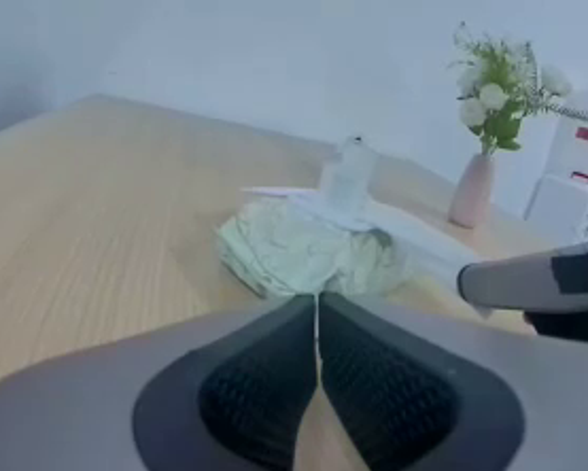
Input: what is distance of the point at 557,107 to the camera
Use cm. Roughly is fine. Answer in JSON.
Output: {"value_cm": 35}
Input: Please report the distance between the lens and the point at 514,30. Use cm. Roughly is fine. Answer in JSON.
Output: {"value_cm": 91}
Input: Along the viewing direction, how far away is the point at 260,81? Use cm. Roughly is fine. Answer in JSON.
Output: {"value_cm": 79}
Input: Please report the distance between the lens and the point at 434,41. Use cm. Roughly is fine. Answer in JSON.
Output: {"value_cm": 85}
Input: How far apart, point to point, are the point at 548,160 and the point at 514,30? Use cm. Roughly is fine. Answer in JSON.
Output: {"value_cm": 72}
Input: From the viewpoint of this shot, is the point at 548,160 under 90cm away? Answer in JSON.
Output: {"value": false}
